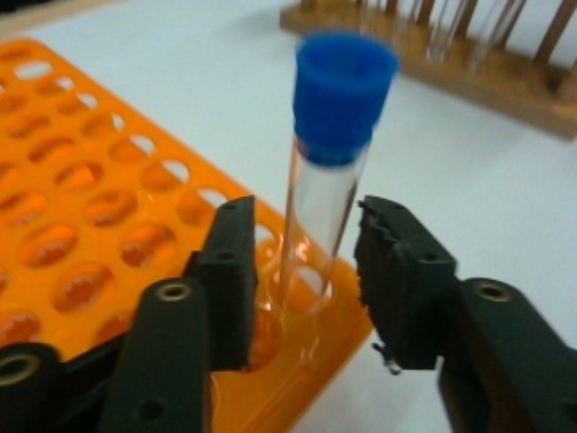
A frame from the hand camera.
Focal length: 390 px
Which object, point column 128, row 226 or the blue-capped tube at column 329, row 195, has more distance to the camera? Use a full sentence.
Of point column 128, row 226 and the blue-capped tube at column 329, row 195, the camera is farther from point column 128, row 226.

Depth of point column 498, row 87 from the viewer? Use a full sentence.
Measured from the camera, point column 498, row 87 is 0.263 m away.

Guess how far the orange rack at column 8, row 226 is from the lens. Use a full sentence.
The picture puts the orange rack at column 8, row 226 at a depth of 0.125 m.

How far back is point column 540, row 267 relative to point column 287, row 293, as seen by the camera? Use a full sentence.
The depth gap between point column 287, row 293 and the farther point column 540, row 267 is 0.074 m.

Between the orange rack at column 8, row 226 and point column 128, row 226, what's the distance? Use a full sentence.
Measured point to point, the orange rack at column 8, row 226 and point column 128, row 226 are 0.040 m apart.

